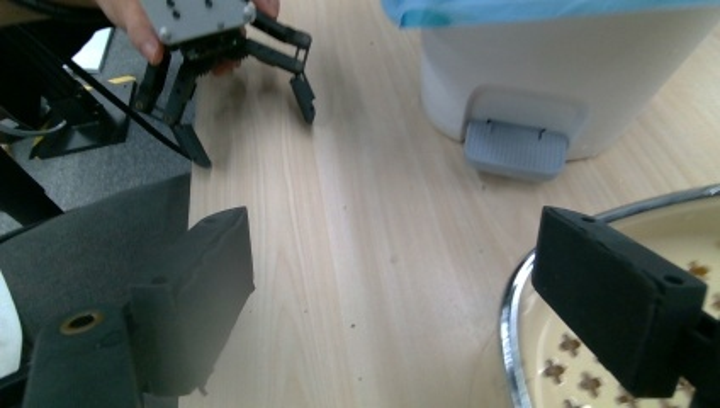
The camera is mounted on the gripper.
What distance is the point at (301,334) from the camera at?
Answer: 9.4 inches
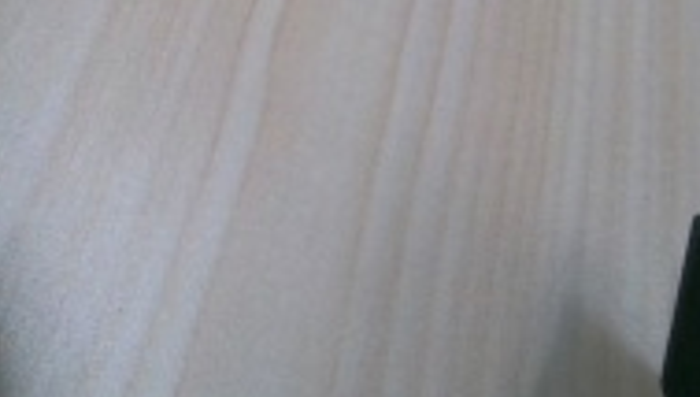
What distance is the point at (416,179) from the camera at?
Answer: 4.6 inches
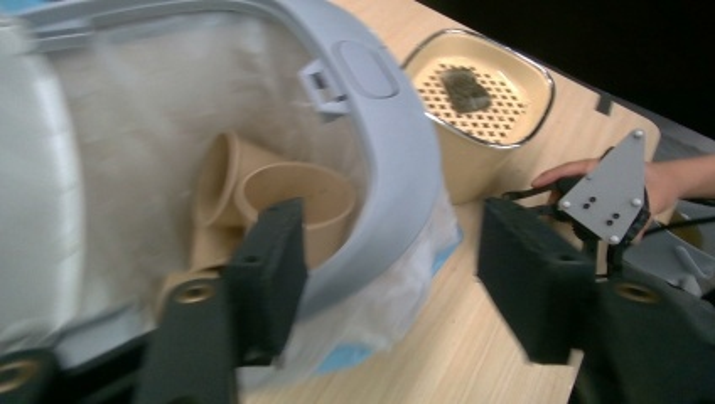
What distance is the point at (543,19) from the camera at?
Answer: 37.7 inches
